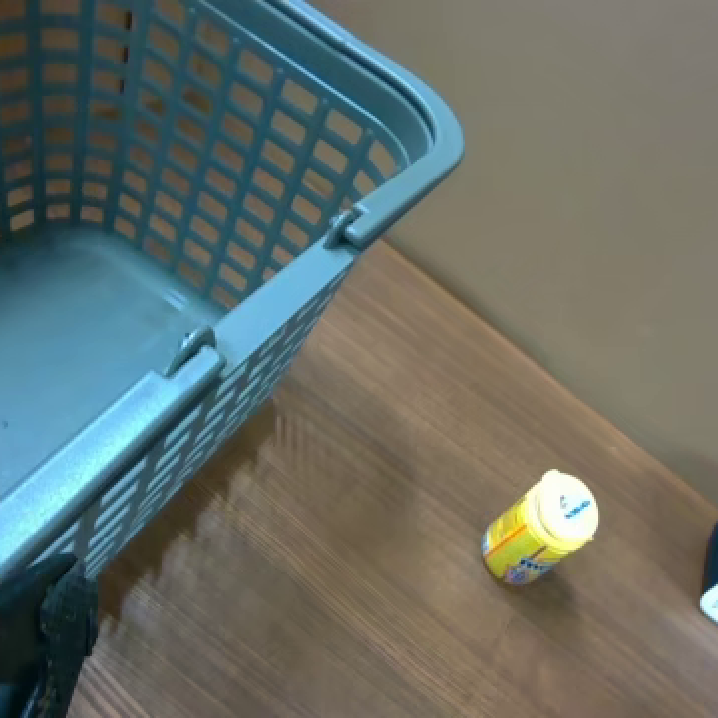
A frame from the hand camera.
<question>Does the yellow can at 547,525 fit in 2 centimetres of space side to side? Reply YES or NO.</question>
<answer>NO</answer>
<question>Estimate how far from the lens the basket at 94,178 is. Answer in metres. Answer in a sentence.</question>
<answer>Seen from the camera, the basket at 94,178 lies at a depth of 0.505 metres.</answer>
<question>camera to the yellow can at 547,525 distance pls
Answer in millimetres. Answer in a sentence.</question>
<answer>The yellow can at 547,525 has a depth from the camera of 471 millimetres.</answer>
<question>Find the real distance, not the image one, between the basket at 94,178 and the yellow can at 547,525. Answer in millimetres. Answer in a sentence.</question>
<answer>The actual distance between the basket at 94,178 and the yellow can at 547,525 is close to 439 millimetres.</answer>
